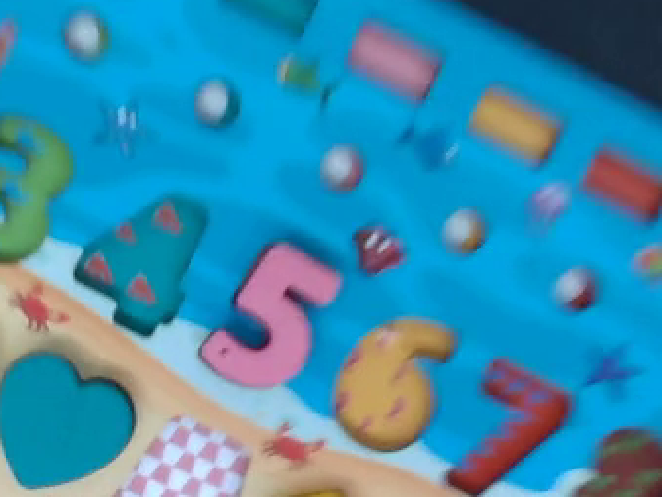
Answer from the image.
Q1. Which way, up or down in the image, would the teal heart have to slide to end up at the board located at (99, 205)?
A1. Up.

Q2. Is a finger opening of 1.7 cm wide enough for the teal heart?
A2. Nope.

